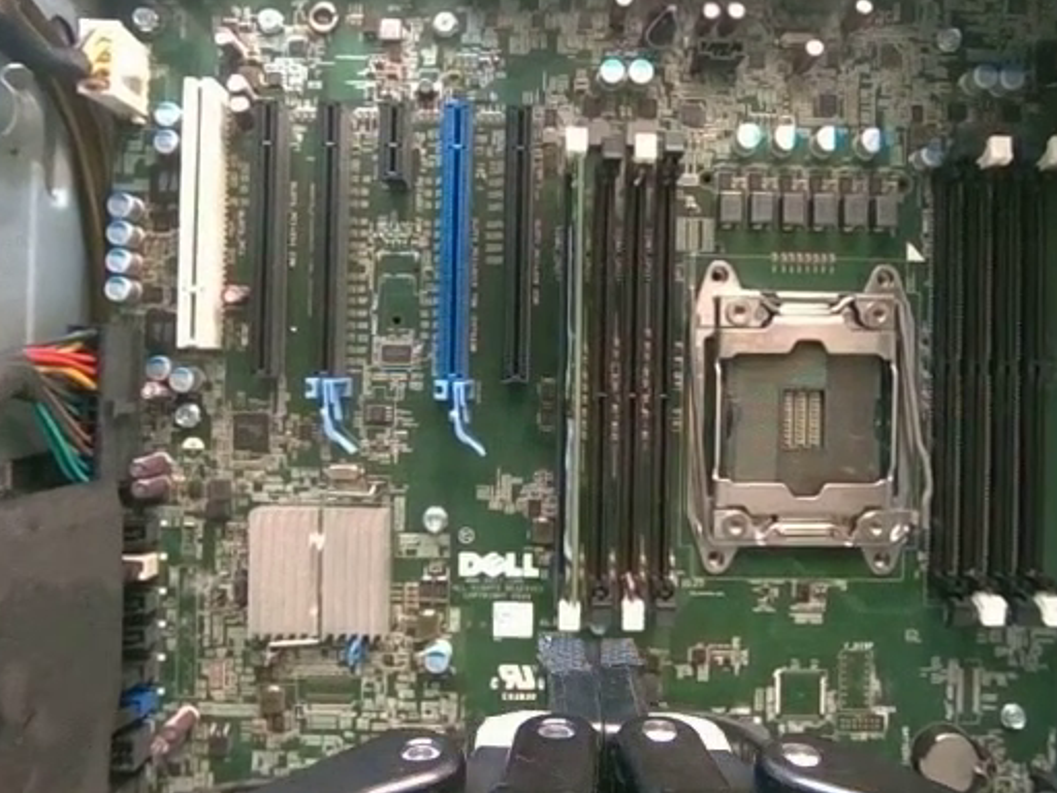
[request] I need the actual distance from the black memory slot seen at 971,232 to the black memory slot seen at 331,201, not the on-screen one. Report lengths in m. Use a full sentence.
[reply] Going straight from the black memory slot seen at 971,232 to the black memory slot seen at 331,201 covers 0.213m.
